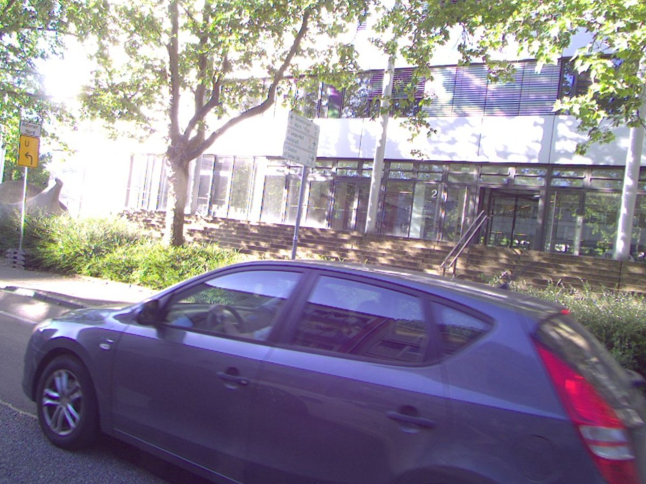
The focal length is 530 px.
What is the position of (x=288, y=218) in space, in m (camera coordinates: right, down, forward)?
(-1.81, -1.18, 27.25)

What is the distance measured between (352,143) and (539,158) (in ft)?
24.7

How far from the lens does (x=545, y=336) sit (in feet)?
7.50

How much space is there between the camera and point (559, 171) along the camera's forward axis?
24079 millimetres

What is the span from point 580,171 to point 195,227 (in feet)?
54.2

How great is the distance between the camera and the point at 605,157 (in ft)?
62.1

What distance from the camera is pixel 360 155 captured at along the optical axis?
76.1ft

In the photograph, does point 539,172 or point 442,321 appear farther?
point 539,172

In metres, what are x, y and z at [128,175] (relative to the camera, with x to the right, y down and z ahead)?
(-11.28, -3.73, 30.15)

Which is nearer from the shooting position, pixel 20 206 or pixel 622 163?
pixel 20 206

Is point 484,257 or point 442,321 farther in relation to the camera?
point 484,257

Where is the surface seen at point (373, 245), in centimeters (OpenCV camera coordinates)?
(164, 11, 1754)

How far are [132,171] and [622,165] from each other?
24240 millimetres

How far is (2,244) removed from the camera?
13756 mm

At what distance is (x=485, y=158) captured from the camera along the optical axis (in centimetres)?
2075

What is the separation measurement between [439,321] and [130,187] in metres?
30.3

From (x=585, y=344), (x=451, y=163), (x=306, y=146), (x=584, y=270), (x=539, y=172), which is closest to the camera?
(x=585, y=344)

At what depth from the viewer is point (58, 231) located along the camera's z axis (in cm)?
1308

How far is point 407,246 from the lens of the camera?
17.4 metres

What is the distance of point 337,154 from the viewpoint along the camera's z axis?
932 inches

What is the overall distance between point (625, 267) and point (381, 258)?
6472 mm

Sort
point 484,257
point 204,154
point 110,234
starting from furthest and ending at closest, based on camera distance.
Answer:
point 484,257 > point 110,234 > point 204,154

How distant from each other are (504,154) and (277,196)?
10921 mm
